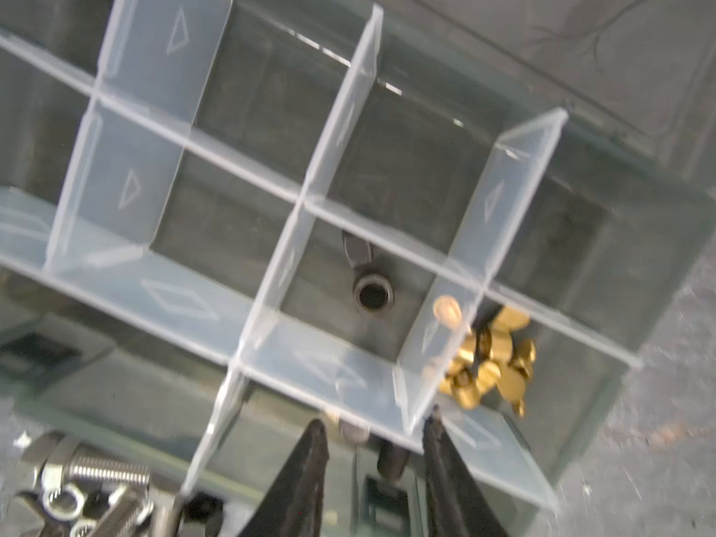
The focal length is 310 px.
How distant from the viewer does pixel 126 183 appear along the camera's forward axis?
13.3 cm

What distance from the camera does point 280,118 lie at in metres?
0.155

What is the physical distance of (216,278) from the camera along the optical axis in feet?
0.564

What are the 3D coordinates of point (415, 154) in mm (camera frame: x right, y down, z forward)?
(30, -55, 157)

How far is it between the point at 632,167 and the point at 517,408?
119 millimetres

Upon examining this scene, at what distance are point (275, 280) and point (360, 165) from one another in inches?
2.85

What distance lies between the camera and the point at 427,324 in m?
0.152

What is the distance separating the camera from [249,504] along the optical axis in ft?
0.478

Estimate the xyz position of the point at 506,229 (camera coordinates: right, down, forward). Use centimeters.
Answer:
(5.3, -1.3, 10.9)

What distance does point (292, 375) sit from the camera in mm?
129

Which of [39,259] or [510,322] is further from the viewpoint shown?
[510,322]

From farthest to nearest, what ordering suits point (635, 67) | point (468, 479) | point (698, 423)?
point (698, 423)
point (635, 67)
point (468, 479)

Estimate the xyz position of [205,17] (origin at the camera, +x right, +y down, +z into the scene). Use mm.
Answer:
(-64, -99, 133)

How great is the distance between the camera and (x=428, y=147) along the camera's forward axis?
0.511 ft

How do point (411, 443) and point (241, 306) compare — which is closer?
point (411, 443)

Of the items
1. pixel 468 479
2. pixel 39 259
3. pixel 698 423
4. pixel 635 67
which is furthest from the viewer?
pixel 698 423

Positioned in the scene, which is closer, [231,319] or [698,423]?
[231,319]

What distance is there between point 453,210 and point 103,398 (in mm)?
193

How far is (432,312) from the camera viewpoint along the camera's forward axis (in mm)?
151

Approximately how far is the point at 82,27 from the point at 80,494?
234mm

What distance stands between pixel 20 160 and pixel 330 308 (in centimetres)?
16.7

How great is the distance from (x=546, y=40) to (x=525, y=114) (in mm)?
60

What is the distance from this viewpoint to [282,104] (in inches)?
6.06
